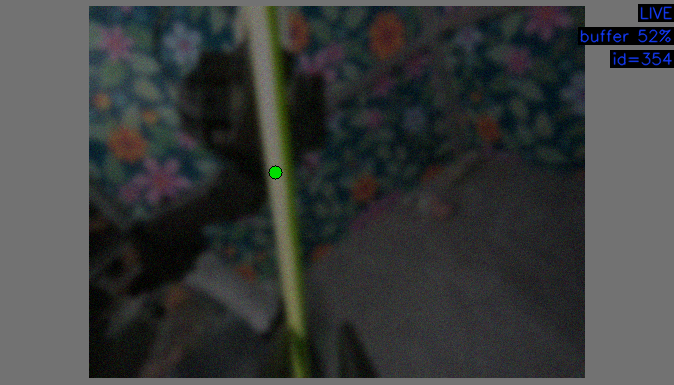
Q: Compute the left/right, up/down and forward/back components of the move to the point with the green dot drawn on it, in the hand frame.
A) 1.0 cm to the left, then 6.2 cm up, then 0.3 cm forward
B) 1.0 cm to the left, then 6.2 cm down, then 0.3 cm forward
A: A
